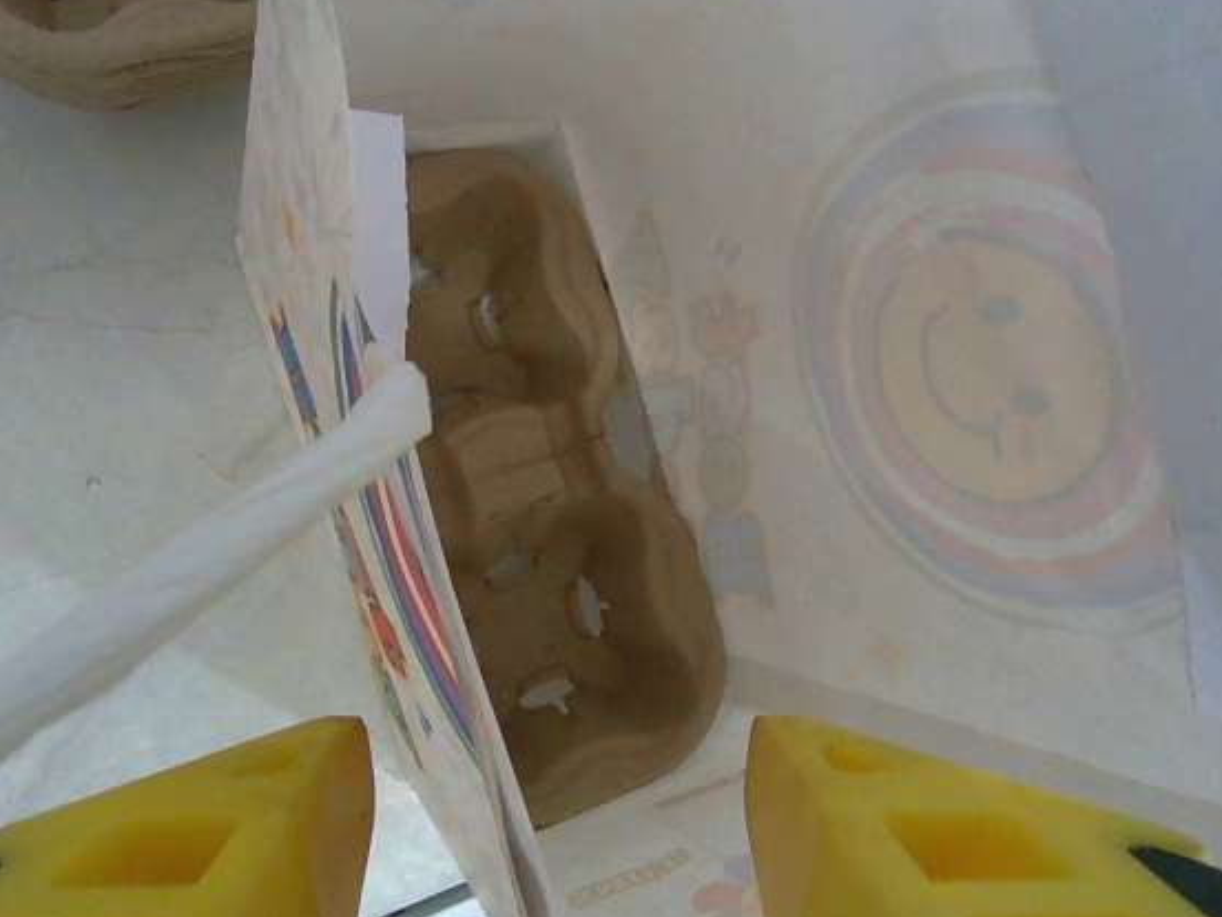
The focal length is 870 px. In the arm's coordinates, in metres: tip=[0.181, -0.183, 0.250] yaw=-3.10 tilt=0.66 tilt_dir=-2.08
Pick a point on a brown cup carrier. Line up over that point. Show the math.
Brown cup carrier: at (543, 543)
Going straight down, the gripper lands at: (306, 596)
Offset right in the image: about 0.077 m
Offset up in the image: about 0.018 m
Image right, in the arm's axes = (cos(yaw), sin(yaw)) = (cos(-3.10), sin(-3.10)) = (-0.999, -0.042)
Image up, in the arm's axes = (-sin(yaw), cos(yaw)) = (0.042, -0.999)
Move = offset right * image right + offset up * image up = 0.077 * (-0.999, -0.042) + 0.018 * (0.042, -0.999) = (-0.076, -0.021) m
Target = tip + move = (0.181, -0.183) + (-0.076, -0.021) = (0.105, -0.204) m
Distance to move = sqrt((-0.076)^2 + (-0.021)^2) = 0.079 m
Already lined up (within 0.02 m)? 0.079 >= 0.02, so no
